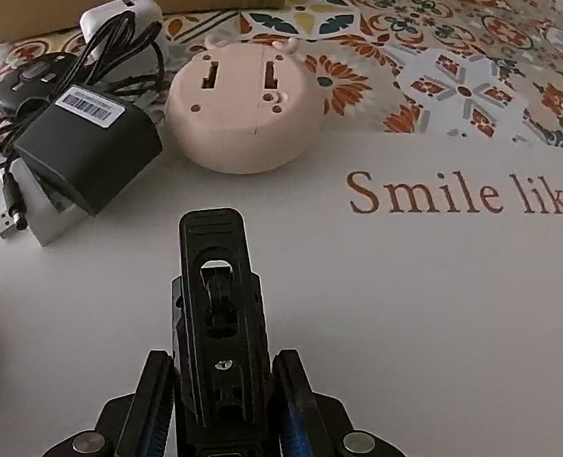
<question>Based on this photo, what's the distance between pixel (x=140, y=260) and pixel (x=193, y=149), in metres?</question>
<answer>0.050 m</answer>
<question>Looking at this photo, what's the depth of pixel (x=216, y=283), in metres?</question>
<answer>0.087 m</answer>
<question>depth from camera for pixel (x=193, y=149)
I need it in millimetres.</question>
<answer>167 mm</answer>
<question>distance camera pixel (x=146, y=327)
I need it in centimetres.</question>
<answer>14.6 cm</answer>
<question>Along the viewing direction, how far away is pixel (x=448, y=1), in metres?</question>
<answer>0.323 m</answer>
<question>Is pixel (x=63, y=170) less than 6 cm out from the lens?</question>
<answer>nope</answer>
